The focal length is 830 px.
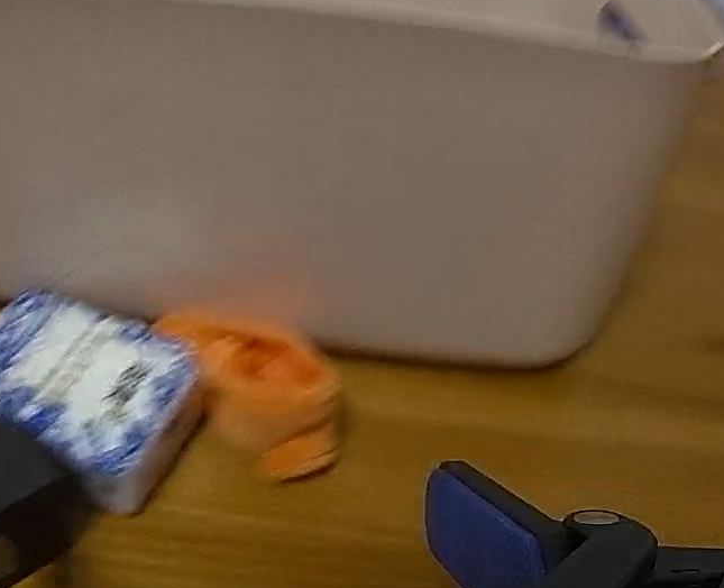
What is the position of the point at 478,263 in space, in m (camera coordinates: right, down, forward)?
(0.032, -0.008, 0.226)

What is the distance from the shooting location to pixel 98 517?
0.204 metres

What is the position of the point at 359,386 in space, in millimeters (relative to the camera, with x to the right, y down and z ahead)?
(0, 28, 254)

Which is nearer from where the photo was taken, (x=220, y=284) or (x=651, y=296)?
(x=220, y=284)

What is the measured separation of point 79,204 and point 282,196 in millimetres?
56

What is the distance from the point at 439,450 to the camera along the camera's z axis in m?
0.241

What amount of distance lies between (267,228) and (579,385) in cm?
11.9

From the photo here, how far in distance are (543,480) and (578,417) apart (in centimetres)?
3.0

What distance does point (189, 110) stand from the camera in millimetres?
193

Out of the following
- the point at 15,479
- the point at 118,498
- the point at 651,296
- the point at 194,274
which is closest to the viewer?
the point at 15,479

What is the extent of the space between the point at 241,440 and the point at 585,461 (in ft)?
0.344

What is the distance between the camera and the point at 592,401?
0.871 feet

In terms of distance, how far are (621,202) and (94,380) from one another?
147mm

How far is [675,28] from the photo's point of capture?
24.0 centimetres

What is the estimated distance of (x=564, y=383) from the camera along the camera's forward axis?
0.270m

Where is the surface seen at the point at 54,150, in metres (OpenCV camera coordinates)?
(-0.078, -0.037, 0.204)

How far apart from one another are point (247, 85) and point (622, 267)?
124 millimetres

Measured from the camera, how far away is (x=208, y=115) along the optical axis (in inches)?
7.64

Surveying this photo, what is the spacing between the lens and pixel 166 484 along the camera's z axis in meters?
0.216

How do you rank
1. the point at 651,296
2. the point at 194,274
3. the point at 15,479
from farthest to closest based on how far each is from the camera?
the point at 651,296
the point at 194,274
the point at 15,479

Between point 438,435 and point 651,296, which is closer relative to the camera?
point 438,435

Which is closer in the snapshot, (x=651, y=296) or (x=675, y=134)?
(x=675, y=134)

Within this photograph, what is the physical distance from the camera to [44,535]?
0.181 m
